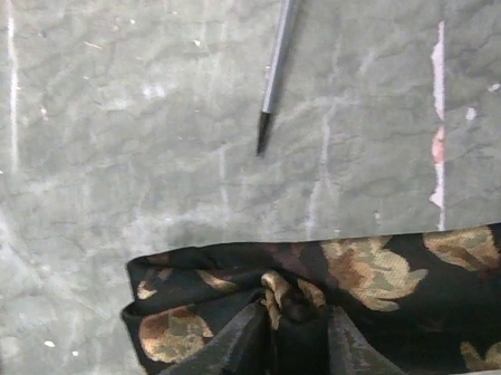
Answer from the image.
What forward distance along the gripper's pointing direction separates the fingertips from the thin metal shaft in m?
0.053 meters
